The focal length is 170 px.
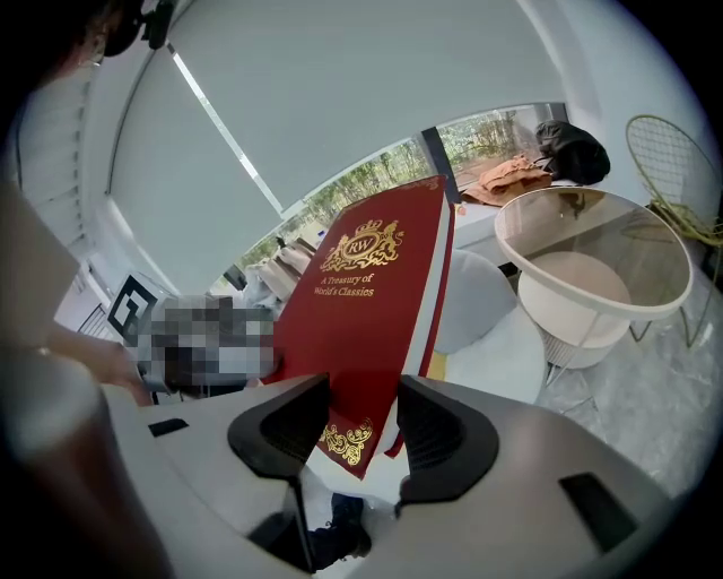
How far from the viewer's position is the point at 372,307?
123mm

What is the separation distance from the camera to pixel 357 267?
5.66 inches

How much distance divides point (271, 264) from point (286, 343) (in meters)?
0.806

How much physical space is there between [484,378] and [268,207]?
46.02 inches

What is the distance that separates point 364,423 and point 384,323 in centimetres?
6.8

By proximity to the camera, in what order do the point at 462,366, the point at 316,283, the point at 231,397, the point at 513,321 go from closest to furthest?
the point at 231,397
the point at 316,283
the point at 513,321
the point at 462,366

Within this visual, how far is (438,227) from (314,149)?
2.733 ft

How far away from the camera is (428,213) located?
0.135m

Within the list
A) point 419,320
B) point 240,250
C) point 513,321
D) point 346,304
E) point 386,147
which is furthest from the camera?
point 240,250

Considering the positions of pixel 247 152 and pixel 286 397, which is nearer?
pixel 286 397

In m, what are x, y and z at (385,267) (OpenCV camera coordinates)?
(0.018, -0.019, 0.131)

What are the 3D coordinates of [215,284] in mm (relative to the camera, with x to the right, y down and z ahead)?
(-1300, -64, 1240)

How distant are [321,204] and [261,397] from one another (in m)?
1.249

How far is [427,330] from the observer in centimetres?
11.4

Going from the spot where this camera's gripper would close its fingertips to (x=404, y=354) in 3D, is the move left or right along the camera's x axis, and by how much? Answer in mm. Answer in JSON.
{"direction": "right", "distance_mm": 34}

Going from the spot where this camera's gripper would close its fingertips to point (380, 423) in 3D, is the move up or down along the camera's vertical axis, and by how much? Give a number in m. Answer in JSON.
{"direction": "down", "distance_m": 0.030}

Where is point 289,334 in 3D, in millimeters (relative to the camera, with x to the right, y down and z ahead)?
(-67, 40, 150)

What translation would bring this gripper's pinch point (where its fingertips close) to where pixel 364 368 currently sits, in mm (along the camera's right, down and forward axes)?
(8, -2, 2)

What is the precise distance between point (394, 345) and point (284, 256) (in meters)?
0.873

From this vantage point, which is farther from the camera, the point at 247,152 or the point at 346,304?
the point at 247,152

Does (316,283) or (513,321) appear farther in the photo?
(513,321)

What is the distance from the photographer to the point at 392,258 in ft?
0.432

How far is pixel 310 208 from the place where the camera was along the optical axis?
44.16 inches

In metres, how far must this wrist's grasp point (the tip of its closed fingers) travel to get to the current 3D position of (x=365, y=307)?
0.047

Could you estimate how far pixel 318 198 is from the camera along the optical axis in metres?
1.070

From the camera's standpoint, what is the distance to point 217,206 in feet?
2.626

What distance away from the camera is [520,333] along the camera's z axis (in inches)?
12.78
